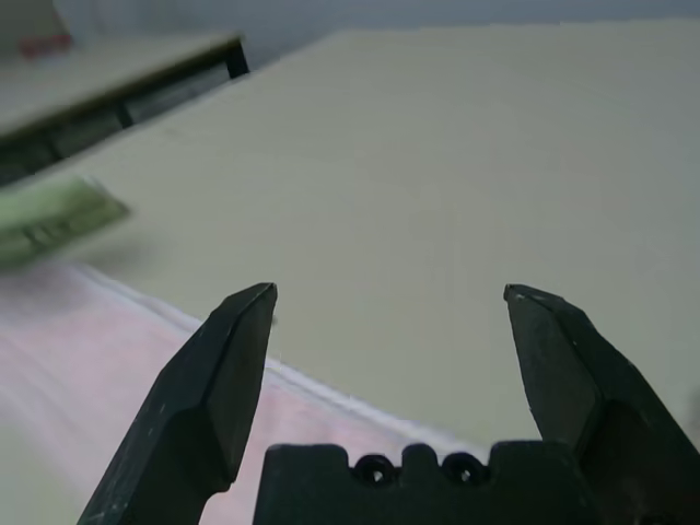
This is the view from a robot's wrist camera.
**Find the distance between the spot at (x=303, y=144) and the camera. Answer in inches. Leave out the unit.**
23.0

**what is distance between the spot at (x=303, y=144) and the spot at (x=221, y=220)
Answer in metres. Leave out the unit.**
0.186

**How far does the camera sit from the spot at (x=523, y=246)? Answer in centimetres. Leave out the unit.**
34.1

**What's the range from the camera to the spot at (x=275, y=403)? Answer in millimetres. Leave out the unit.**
267

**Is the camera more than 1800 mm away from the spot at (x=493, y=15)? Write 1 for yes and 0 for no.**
0

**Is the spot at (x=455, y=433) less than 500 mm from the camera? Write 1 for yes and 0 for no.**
1

